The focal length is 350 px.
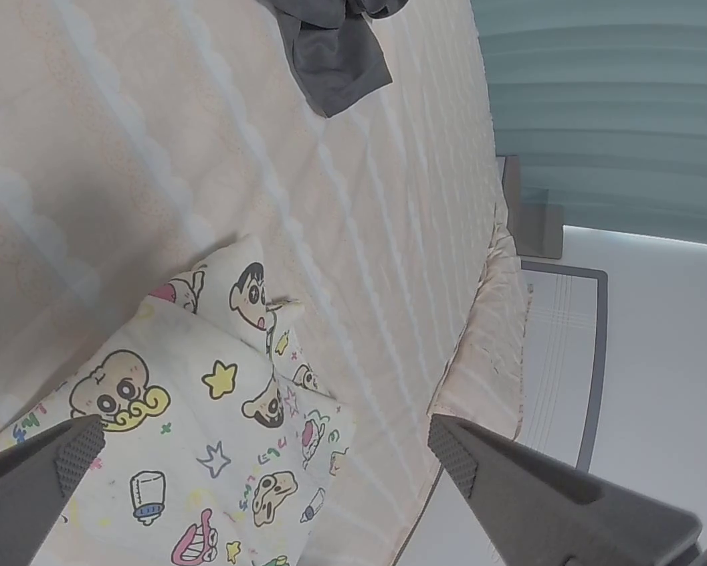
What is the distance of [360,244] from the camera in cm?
39.0

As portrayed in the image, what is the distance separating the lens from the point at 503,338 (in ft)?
3.43

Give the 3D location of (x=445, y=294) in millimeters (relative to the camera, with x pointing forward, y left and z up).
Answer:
(734, -191, -24)

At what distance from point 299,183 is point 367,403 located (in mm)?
332

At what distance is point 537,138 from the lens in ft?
4.64

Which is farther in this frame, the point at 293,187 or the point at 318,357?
the point at 318,357

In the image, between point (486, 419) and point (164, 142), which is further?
point (486, 419)

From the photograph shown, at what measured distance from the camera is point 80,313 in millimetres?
145

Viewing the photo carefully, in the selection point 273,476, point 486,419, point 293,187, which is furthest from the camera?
point 486,419

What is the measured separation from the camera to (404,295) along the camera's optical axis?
53.3 cm

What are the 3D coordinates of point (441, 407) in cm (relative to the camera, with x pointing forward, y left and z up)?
(83.8, -21.9, -29.8)

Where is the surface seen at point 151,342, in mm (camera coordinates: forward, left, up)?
(152, 98, -32)

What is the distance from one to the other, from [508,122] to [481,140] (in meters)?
0.62

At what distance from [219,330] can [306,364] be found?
0.15 m

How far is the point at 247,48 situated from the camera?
0.21 meters

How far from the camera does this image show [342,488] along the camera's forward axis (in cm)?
47.9

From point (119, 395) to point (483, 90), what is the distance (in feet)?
3.91

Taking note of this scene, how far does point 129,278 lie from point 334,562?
63.4cm

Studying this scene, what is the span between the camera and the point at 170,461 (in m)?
0.16

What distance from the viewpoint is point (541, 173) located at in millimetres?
1566

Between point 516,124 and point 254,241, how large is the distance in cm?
155.5

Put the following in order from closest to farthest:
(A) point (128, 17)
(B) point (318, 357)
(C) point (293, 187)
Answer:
(A) point (128, 17)
(C) point (293, 187)
(B) point (318, 357)

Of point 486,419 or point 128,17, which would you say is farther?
point 486,419
